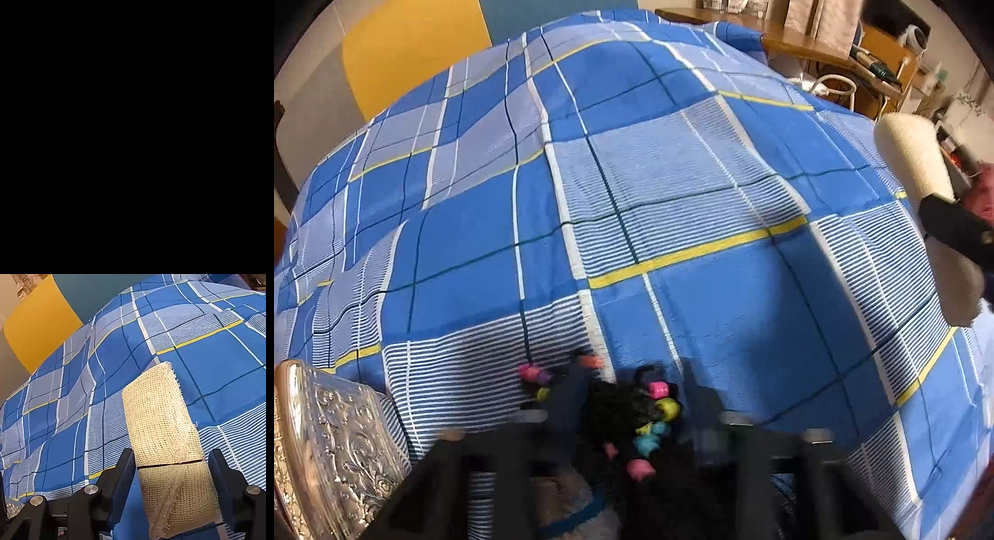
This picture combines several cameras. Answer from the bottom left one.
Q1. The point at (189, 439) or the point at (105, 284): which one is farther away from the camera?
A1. the point at (105, 284)

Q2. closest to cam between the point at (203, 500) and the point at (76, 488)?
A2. the point at (203, 500)

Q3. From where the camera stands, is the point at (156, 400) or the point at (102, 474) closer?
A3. the point at (102, 474)

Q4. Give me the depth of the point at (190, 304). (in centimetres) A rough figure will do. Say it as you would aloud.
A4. thirty-seven centimetres

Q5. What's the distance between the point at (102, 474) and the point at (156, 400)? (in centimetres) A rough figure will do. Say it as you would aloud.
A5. six centimetres

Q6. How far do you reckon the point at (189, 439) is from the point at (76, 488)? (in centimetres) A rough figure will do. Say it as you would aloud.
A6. twenty-five centimetres

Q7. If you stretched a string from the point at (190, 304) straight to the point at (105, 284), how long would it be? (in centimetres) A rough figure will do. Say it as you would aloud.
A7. forty-seven centimetres

